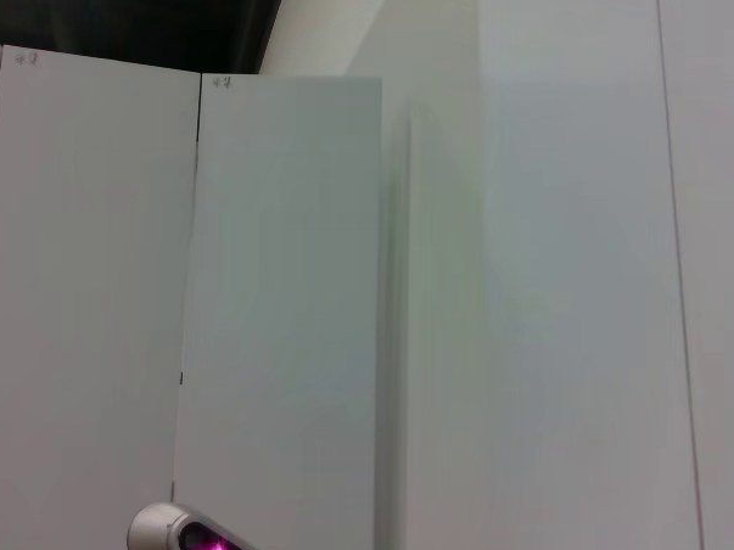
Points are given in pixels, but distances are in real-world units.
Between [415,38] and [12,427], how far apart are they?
1.016 metres

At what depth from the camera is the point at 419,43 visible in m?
1.347

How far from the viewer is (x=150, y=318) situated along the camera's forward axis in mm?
1417

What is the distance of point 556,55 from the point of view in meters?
0.866

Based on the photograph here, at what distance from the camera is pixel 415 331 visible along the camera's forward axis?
4.147ft

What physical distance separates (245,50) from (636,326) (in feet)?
9.479

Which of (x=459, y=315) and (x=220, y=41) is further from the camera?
(x=220, y=41)

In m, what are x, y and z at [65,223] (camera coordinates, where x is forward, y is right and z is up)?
(1.416, -0.570, 0.098)

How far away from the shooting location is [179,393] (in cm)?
140.1

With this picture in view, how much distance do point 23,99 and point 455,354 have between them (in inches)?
38.49

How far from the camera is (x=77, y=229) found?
4.654ft

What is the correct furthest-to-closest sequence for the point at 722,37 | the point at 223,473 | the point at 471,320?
the point at 223,473 → the point at 471,320 → the point at 722,37

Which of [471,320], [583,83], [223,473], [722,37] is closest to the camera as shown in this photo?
[722,37]

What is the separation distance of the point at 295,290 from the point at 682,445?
2.915 feet

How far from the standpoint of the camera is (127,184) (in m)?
1.451

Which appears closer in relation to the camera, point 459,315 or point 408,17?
point 459,315

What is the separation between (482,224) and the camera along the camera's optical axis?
1027 mm

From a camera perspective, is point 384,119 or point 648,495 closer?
point 648,495

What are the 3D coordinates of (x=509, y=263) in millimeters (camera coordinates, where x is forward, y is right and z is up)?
(941, 183, 15)

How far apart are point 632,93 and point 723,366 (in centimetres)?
28.9

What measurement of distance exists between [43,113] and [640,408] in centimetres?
123.9

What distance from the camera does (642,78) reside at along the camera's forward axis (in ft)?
2.344

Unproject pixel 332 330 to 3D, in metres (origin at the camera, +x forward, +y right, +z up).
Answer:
(1.391, -0.064, -0.105)
